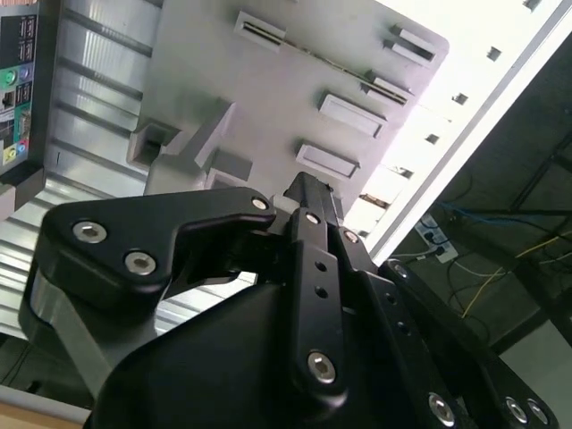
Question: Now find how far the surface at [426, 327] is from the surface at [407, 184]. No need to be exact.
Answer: ~26 centimeters

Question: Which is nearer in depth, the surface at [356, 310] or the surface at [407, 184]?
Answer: the surface at [356, 310]

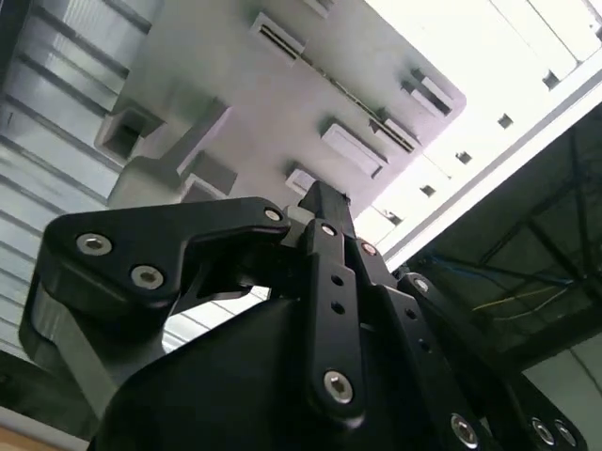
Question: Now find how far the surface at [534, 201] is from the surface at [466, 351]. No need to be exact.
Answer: ~134 centimeters

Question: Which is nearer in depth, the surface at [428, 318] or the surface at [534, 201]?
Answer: the surface at [428, 318]

